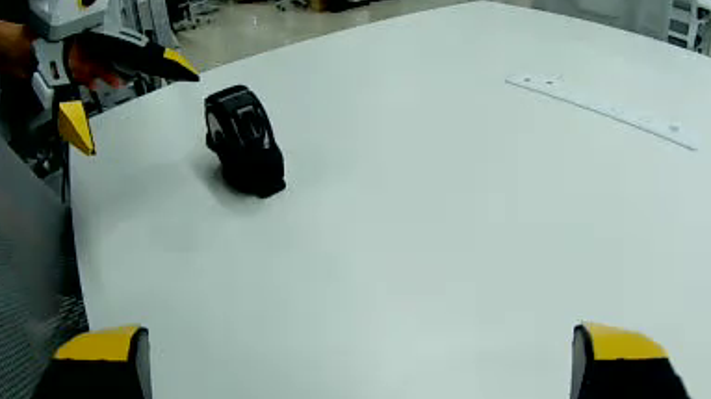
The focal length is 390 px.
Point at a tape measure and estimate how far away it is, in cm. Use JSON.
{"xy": [245, 140], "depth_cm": 33.8}
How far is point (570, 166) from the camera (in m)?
0.352
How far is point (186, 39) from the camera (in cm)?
407.7
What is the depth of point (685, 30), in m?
2.123
